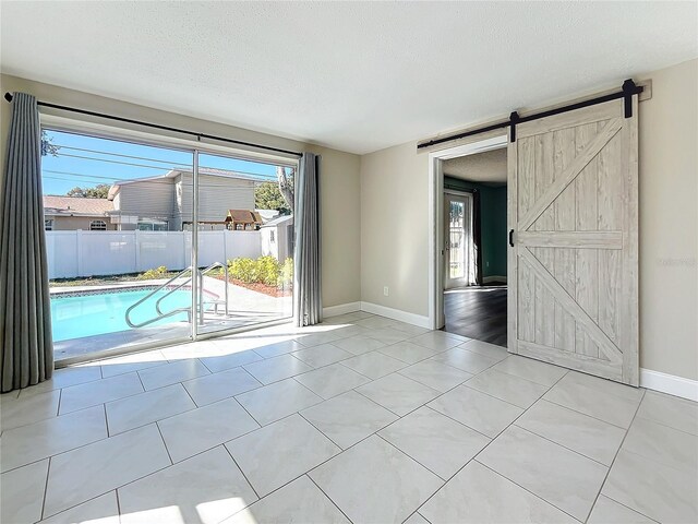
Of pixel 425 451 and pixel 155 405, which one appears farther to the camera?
pixel 155 405

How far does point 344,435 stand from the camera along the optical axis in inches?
75.9

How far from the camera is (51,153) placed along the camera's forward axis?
2887 millimetres

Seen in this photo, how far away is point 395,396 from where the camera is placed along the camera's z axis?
2400 millimetres

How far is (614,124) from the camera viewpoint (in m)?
2.61

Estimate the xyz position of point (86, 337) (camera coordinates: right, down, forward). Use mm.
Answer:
(-2695, 779, 3248)

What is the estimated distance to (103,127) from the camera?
2.99 metres

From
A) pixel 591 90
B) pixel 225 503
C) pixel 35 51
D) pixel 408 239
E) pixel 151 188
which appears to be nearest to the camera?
pixel 225 503

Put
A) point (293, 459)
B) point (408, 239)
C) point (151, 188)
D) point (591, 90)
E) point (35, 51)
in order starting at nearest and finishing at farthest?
1. point (293, 459)
2. point (35, 51)
3. point (591, 90)
4. point (151, 188)
5. point (408, 239)

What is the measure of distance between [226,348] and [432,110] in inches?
133

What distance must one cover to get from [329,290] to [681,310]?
12.2 feet

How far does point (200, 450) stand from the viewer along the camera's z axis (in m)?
1.79

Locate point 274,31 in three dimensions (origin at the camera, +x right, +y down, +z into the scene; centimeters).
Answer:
(-48, -148, 202)

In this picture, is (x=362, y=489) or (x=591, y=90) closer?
(x=362, y=489)

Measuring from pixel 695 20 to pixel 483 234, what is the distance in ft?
20.9

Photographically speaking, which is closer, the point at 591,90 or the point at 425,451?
the point at 425,451

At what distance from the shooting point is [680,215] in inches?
93.9

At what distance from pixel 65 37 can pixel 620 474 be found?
13.7 ft

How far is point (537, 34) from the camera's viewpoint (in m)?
2.05

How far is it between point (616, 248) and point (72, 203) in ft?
16.0

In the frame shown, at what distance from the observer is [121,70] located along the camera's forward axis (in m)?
2.51

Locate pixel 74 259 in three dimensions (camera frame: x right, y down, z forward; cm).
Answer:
(-266, -3, 306)

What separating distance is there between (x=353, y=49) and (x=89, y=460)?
2972mm
